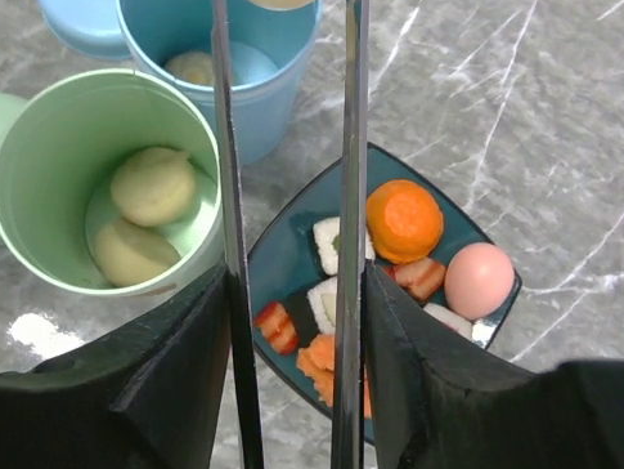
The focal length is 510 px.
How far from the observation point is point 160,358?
83mm

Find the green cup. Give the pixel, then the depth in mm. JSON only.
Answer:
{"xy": [35, 156], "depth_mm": 255}

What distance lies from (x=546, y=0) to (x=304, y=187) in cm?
29.9

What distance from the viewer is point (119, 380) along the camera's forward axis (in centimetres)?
6.9

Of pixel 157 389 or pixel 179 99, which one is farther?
pixel 179 99

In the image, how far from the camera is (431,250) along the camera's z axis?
38.6cm

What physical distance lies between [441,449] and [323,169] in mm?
362

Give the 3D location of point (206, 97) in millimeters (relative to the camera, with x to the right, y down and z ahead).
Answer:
(-53, -69, 252)

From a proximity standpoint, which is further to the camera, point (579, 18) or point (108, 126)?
point (579, 18)

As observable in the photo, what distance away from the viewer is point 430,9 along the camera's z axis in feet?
1.443

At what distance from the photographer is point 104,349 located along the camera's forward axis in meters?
0.085

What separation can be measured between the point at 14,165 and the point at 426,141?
12.06 inches

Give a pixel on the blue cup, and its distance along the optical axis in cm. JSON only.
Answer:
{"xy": [266, 99], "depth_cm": 27.7}

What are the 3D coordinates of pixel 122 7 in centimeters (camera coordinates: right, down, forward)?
(-9.5, -11.4, 24.8)

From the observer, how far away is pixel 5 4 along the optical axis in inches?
15.15

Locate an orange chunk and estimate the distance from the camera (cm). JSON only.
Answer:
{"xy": [404, 220], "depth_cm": 37.0}

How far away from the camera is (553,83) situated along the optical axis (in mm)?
450

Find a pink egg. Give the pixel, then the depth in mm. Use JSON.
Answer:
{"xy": [479, 278], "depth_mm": 368}

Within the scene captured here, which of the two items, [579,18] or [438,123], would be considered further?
[579,18]

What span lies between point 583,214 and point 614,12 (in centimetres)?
20.4

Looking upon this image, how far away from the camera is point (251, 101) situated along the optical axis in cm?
26.5
